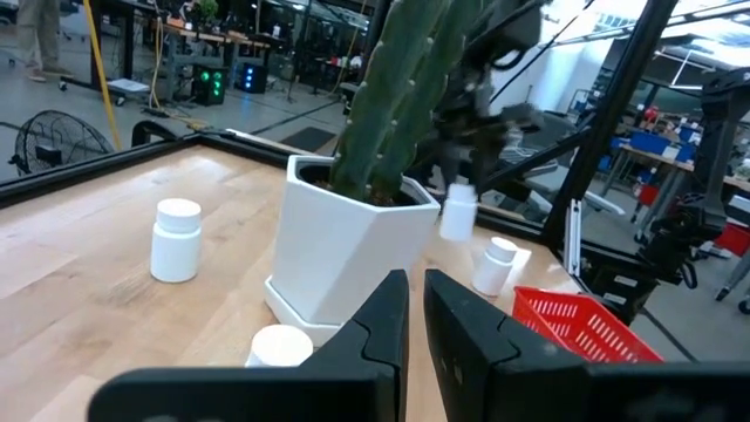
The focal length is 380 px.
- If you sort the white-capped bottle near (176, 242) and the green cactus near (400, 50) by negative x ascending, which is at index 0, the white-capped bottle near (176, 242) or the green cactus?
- The green cactus.
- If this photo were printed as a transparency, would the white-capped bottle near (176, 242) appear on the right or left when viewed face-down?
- Right.
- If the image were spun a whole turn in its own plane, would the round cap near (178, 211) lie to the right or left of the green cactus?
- Left.
